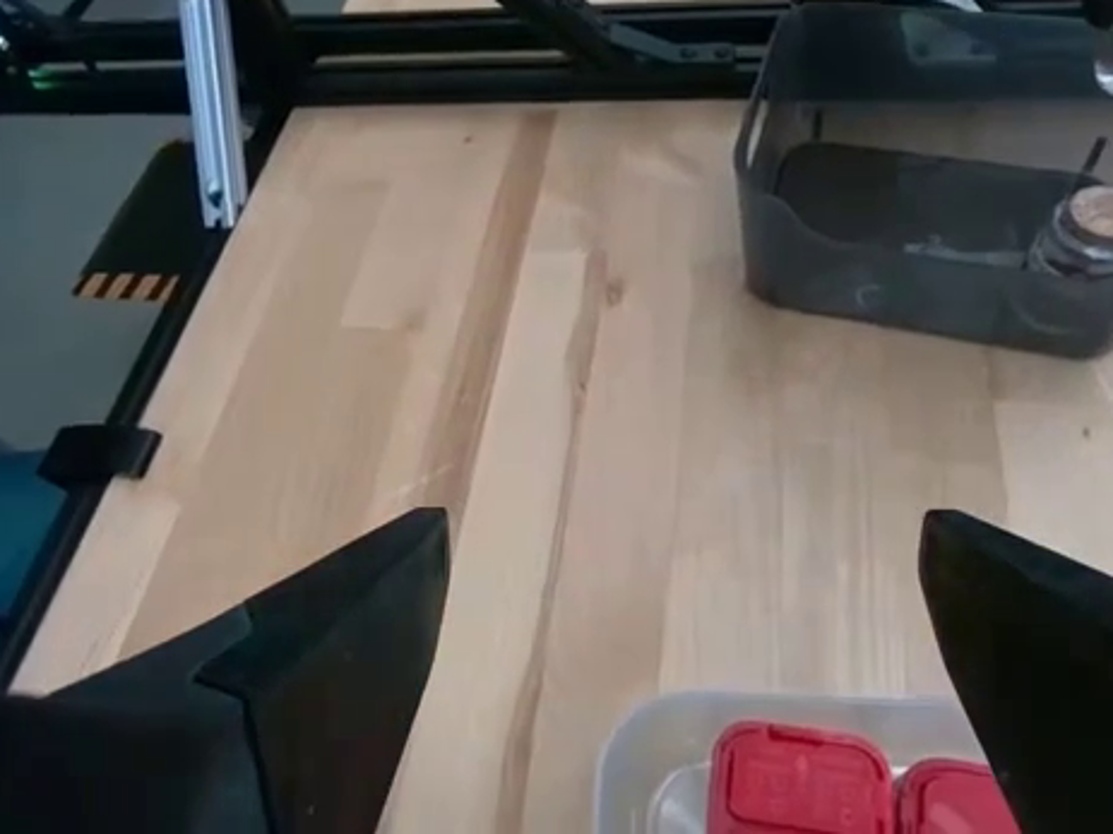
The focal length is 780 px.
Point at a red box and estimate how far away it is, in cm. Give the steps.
Position in the image: (796, 777)
Opposite edges: (712, 777), (890, 777)
Apparent span = 890 - 712 = 178 px
Physical span ~ 4.7 cm
Depth = focal length * physical span / apparent span = 780 * 4.7 / 178 = 20.6 cm
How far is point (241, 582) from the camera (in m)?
0.347
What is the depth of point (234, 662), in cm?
6.3
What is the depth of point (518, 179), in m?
0.465
